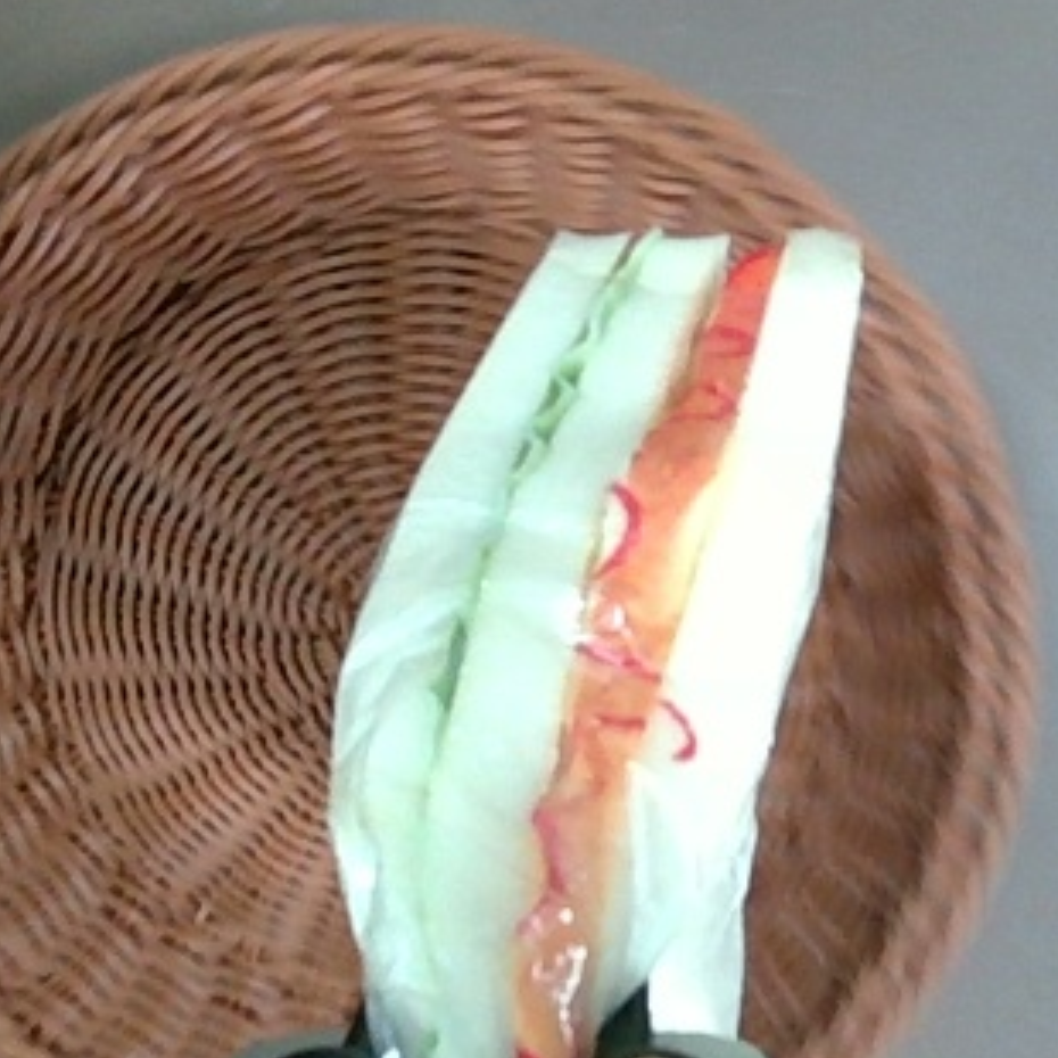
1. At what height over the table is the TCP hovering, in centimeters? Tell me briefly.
I'd estimate 19.9 cm.
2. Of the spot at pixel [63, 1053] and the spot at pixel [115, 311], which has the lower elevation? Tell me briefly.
It's the spot at pixel [115, 311].
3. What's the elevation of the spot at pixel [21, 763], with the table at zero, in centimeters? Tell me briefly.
Its height is 2.0 cm.
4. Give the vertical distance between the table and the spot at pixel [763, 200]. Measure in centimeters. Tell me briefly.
Its height is 5.6 cm.
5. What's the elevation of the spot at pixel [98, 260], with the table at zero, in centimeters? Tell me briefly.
It's 3.0 cm up.
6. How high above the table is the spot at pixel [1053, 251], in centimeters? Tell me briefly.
Its height is 0.0 cm.
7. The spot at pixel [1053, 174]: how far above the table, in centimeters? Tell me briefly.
Its height is 0.0 cm.
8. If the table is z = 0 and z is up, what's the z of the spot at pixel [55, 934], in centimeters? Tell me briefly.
Its height is 3.2 cm.
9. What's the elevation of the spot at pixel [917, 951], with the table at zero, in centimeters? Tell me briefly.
Its height is 5.9 cm.
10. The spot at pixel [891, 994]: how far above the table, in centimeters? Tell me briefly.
Its height is 6.0 cm.
